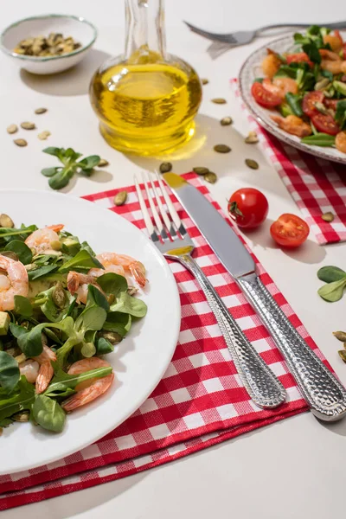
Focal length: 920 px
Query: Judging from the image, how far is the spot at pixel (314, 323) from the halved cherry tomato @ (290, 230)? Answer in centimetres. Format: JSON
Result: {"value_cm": 8.2}
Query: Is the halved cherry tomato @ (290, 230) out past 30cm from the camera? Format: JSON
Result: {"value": true}
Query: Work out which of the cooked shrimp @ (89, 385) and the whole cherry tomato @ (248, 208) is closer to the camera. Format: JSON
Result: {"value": "cooked shrimp"}
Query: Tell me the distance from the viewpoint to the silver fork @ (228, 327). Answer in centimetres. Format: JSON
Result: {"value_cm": 60.5}
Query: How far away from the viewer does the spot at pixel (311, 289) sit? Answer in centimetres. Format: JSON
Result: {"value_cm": 65.8}
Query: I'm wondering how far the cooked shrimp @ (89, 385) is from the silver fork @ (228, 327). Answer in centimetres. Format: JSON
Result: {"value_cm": 11.1}
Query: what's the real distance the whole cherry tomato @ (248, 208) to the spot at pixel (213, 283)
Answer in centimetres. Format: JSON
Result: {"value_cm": 7.5}
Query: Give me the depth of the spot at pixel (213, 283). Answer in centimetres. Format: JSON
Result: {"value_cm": 65.1}
